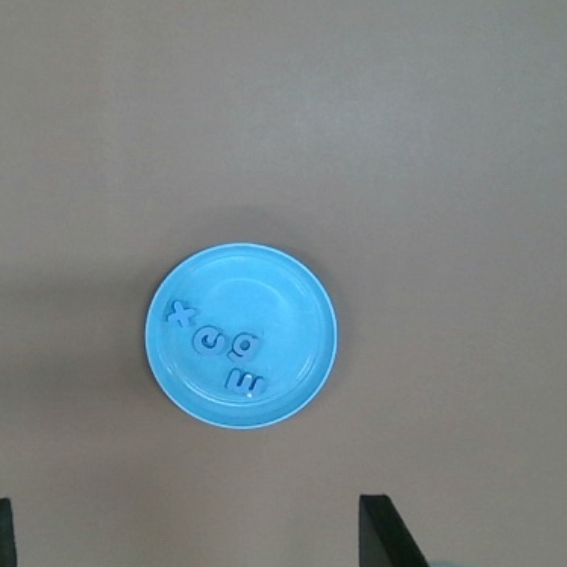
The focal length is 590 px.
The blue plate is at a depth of 624 mm.
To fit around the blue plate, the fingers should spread 198 mm.
